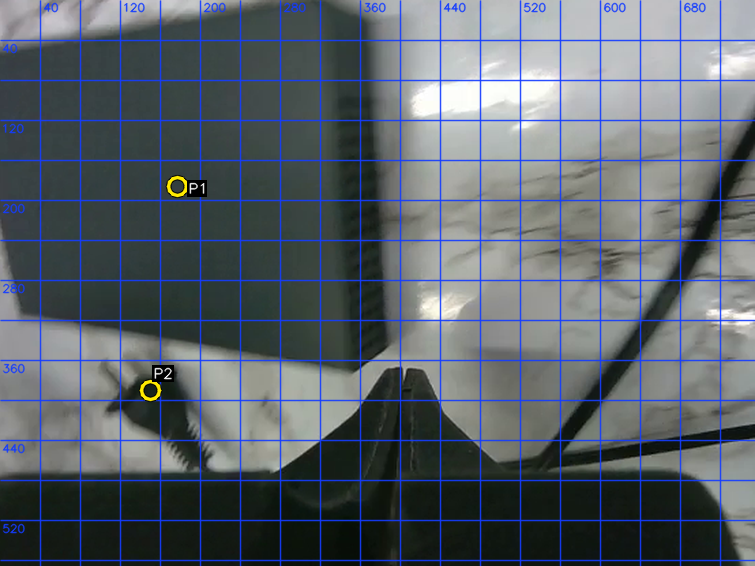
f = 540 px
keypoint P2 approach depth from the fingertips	32 mm
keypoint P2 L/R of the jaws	left
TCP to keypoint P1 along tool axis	53 mm
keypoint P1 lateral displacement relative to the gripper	left by 69 mm
